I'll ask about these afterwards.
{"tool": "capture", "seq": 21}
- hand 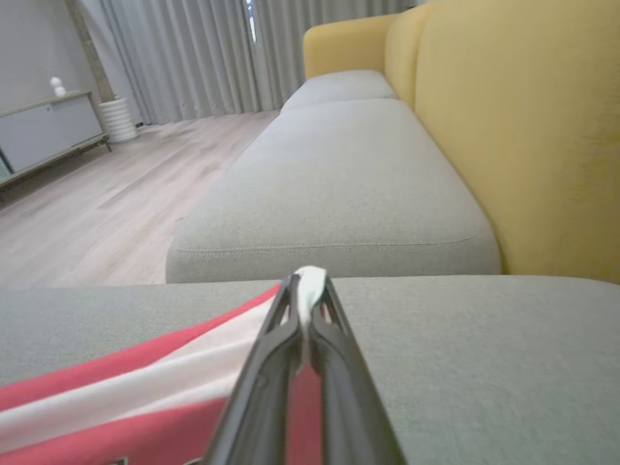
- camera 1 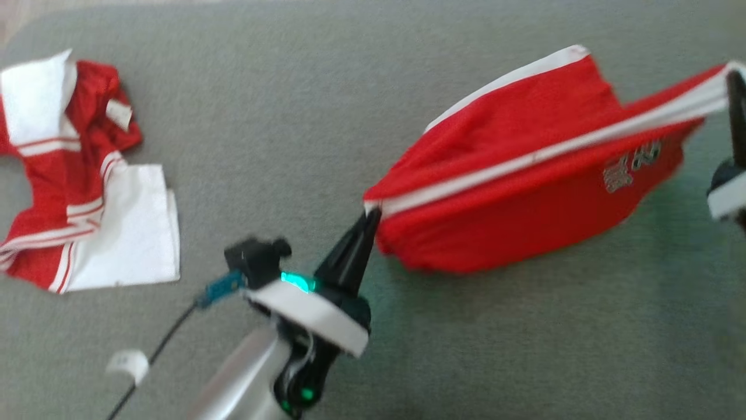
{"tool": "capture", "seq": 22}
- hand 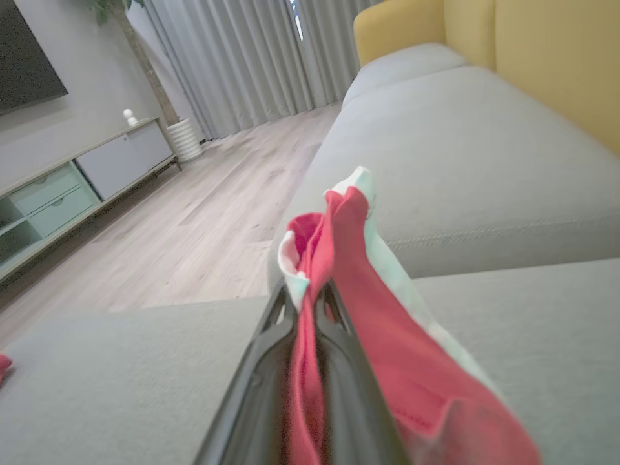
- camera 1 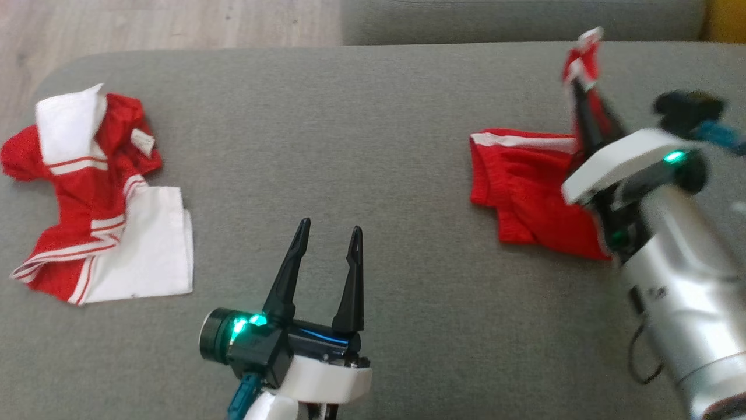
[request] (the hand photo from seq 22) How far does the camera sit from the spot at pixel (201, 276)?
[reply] 4.0ft.
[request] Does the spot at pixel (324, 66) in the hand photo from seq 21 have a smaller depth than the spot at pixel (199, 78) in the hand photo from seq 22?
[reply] Yes.
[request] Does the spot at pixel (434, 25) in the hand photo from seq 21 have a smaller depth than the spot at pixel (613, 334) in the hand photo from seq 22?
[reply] No.
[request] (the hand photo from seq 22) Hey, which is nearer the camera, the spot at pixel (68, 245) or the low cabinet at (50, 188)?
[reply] The low cabinet at (50, 188).
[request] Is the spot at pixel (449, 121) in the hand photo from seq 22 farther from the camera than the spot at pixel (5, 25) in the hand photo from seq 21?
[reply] No.
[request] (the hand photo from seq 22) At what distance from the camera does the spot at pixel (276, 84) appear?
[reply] 11.3ft.
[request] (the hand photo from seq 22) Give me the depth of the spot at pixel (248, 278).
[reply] 3.6ft.
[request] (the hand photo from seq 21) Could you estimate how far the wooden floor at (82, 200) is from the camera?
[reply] 5.9ft.
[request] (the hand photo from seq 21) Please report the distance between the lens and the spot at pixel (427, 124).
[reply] 3.5ft.
